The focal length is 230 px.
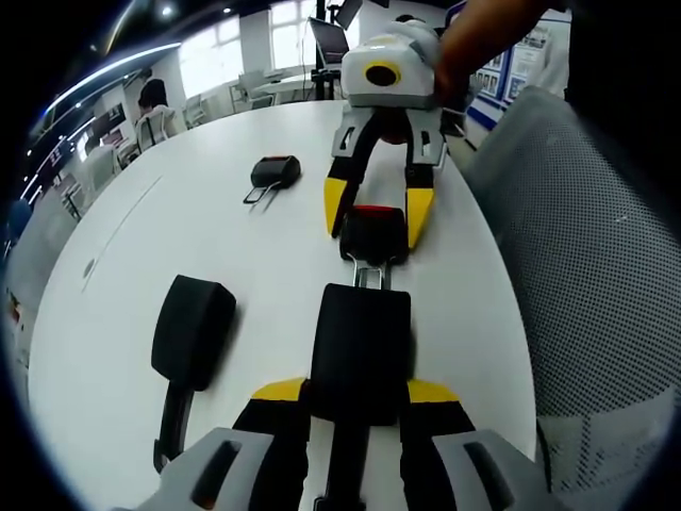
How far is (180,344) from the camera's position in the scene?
103 mm

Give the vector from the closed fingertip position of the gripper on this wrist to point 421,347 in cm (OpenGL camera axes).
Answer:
(4.0, 1.2, -1.5)

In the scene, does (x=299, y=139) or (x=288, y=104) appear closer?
(x=299, y=139)

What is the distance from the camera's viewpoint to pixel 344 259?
0.169 m

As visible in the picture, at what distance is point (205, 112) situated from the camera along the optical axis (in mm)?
2863

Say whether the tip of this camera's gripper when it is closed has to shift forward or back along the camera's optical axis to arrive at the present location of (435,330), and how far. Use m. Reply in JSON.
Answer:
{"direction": "forward", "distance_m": 0.021}

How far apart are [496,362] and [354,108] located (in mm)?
242

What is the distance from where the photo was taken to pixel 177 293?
0.391 feet

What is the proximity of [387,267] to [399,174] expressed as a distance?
5.83 inches

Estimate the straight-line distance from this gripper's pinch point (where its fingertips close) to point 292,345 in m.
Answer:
0.046

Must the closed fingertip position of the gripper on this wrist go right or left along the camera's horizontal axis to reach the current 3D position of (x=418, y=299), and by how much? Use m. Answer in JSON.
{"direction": "right", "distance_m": 0.042}

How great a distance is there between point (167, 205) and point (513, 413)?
442 mm

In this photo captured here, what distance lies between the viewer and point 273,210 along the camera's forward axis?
0.210 metres

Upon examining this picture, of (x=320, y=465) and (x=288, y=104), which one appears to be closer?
(x=320, y=465)

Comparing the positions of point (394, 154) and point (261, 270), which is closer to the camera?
point (261, 270)

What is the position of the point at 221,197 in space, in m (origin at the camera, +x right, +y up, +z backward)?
(-0.160, 0.092, -0.232)

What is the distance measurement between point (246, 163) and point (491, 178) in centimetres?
34.5

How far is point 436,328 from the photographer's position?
138mm

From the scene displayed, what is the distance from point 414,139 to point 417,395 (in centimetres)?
18.3

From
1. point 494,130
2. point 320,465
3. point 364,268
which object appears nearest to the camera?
point 320,465

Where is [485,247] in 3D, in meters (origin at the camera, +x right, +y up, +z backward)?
(0.122, 0.023, -0.180)

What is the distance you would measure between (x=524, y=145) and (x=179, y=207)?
1.438ft

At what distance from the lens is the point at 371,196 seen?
0.723ft

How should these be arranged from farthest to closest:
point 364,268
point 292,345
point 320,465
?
point 364,268
point 292,345
point 320,465

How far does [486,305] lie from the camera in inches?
5.76

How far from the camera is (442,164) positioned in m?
0.159

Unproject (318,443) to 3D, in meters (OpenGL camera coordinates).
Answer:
(-0.019, -0.093, -0.097)
